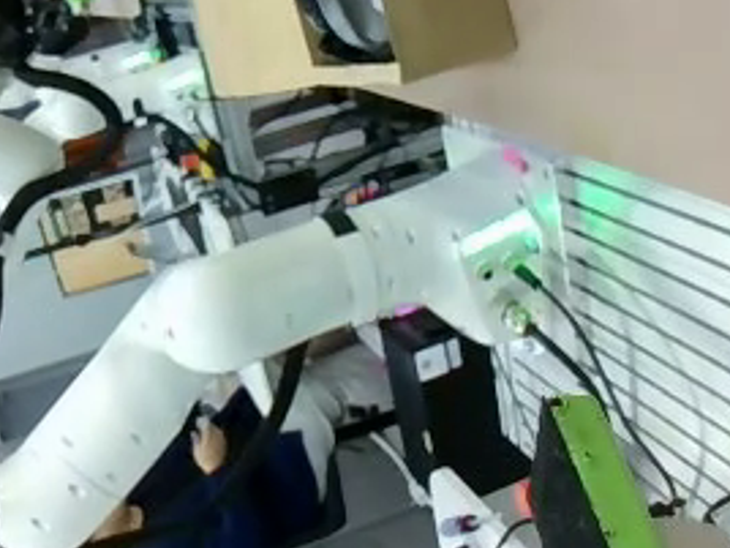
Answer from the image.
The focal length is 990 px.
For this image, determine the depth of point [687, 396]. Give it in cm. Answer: 84.1 centimeters
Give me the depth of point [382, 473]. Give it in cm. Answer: 461.1 centimeters
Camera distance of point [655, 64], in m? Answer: 0.503 meters
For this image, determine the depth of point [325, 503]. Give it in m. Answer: 3.411 meters
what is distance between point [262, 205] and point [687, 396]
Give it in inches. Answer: 83.2 inches
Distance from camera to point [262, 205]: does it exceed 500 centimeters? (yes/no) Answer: no
